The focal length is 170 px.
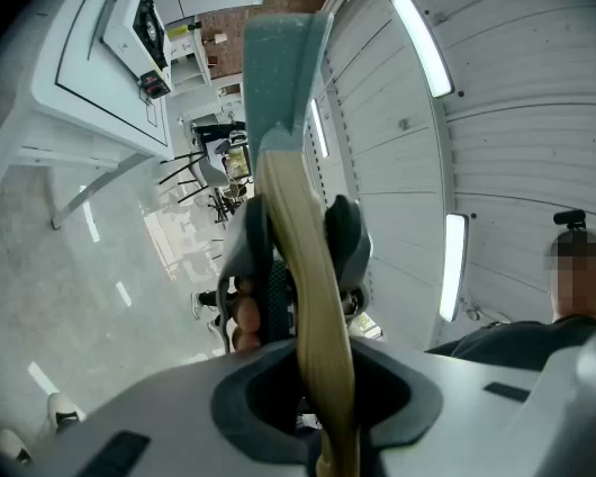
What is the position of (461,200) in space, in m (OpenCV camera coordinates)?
(1.524, -0.407, 1.179)

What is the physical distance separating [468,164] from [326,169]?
3.182 metres

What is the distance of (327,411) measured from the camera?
5.7 centimetres

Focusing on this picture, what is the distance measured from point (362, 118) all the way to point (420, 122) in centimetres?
106.5

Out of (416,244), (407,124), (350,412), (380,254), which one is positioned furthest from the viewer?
(380,254)

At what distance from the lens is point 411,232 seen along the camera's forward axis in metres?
1.950

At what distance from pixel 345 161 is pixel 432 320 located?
295.2 centimetres

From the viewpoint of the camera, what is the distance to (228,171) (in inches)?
171.79

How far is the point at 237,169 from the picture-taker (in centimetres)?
440.4

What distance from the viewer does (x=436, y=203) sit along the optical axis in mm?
1466

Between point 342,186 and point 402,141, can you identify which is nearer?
point 402,141

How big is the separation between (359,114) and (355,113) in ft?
0.286

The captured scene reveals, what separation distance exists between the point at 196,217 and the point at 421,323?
12.972 feet

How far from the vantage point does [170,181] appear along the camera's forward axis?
1999 mm

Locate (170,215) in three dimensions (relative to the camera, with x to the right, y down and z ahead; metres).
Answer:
(-1.523, -0.301, 1.828)

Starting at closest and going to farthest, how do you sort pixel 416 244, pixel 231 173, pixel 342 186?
1. pixel 416 244
2. pixel 342 186
3. pixel 231 173

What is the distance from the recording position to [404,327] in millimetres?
2479

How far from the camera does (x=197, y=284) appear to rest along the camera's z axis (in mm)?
1937

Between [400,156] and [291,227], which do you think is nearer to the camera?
[291,227]

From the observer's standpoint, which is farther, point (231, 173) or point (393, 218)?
point (231, 173)

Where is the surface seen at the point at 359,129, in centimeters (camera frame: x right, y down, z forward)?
(91.3, -173.9, 236.6)

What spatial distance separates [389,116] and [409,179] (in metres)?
0.840

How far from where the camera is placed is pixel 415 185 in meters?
1.686
